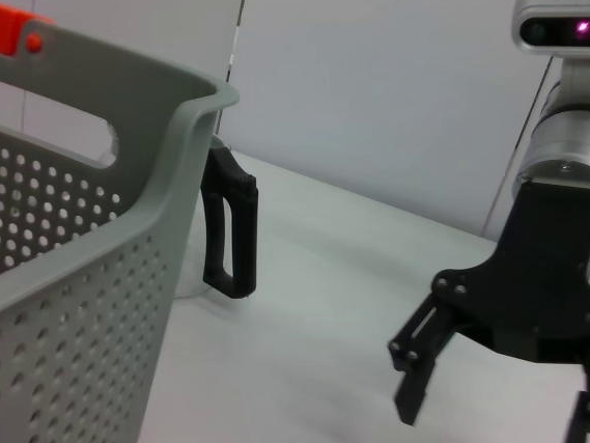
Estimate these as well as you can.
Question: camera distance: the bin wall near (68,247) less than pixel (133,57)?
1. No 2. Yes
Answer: 2

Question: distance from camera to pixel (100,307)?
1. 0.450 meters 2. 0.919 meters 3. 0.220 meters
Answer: 3

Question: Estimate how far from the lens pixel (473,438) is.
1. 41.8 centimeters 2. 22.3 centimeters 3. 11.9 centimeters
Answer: 1

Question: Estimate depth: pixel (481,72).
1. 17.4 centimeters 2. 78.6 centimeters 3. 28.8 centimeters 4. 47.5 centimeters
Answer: 2

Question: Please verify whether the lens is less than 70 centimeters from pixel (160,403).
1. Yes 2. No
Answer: 1

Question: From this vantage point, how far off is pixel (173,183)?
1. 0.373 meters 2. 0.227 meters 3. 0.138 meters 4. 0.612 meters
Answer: 2

